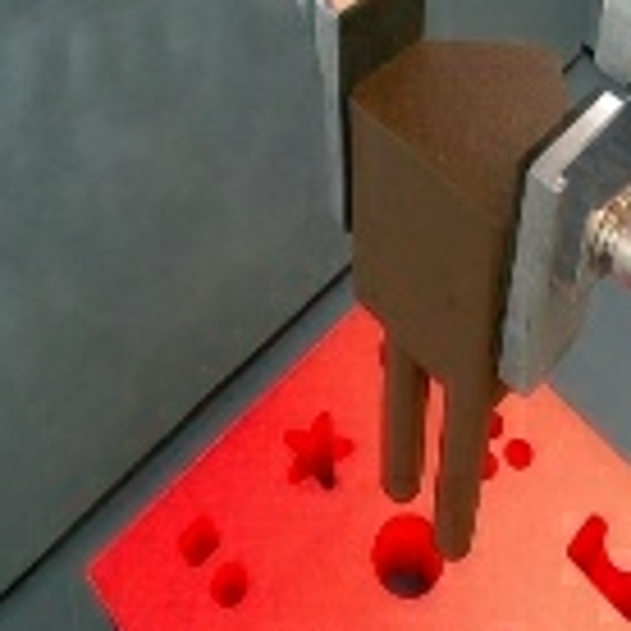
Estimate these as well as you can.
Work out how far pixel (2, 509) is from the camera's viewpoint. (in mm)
It's roughly 396 mm from the lens.

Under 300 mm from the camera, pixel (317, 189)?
No

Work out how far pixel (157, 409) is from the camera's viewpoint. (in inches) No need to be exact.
That's 17 in.

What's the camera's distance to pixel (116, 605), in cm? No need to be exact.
Around 34 cm.

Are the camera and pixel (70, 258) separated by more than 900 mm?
No

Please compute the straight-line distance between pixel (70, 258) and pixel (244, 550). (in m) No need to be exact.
Best guess: 0.15 m.

